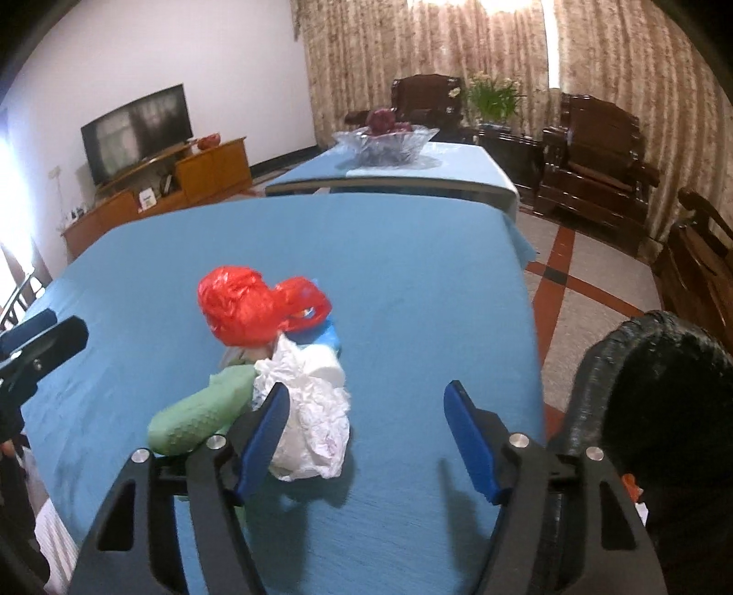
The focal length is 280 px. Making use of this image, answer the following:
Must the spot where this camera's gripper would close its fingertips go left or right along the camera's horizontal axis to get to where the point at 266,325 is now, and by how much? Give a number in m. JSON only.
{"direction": "left", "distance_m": 0.060}

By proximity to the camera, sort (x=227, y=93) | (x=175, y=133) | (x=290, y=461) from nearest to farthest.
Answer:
(x=290, y=461)
(x=175, y=133)
(x=227, y=93)

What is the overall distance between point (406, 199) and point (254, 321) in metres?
0.341

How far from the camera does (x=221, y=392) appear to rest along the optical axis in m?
0.097

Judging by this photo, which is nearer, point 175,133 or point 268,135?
point 175,133

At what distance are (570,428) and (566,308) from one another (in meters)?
1.008

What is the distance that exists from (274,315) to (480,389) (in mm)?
135

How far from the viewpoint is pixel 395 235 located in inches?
12.71

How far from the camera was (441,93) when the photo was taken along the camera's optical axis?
1884 millimetres

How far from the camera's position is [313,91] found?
288.6 centimetres

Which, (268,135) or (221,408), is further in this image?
(268,135)

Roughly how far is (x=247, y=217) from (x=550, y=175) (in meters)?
1.745

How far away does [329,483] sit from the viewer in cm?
12.8

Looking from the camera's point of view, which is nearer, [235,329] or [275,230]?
[235,329]

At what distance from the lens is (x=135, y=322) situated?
0.247 meters

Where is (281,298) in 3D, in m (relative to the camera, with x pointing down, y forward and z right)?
(-0.009, 0.171, -0.053)

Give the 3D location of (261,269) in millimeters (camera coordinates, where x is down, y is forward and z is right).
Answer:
(-47, 293, -116)

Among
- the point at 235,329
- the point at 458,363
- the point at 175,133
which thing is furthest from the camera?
the point at 175,133

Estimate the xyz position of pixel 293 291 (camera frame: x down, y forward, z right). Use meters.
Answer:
(-0.014, 0.181, -0.048)

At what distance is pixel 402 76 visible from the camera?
2.129 meters

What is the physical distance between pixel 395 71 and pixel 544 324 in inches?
113.87

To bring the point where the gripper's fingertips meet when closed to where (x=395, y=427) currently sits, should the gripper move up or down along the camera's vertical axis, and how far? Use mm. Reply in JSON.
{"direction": "down", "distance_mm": 29}

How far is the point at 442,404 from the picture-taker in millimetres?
159

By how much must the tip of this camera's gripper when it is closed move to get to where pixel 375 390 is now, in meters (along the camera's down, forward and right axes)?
(0.012, 0.042, 0.004)

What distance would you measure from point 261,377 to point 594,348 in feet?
0.679

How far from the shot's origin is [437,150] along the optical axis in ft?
2.485

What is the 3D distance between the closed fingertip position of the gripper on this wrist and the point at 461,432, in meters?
0.051
